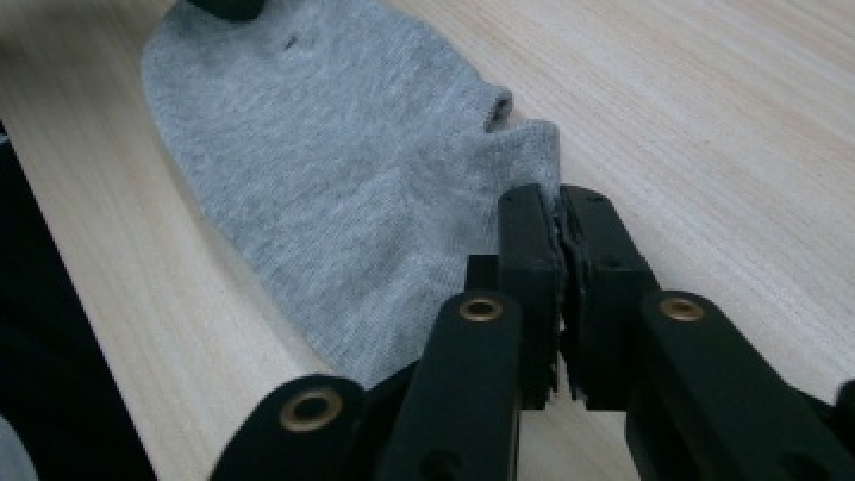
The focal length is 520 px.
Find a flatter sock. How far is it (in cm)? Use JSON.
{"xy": [348, 151], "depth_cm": 15.2}
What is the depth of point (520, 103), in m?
0.162
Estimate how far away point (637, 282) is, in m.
0.075
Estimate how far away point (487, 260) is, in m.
0.090
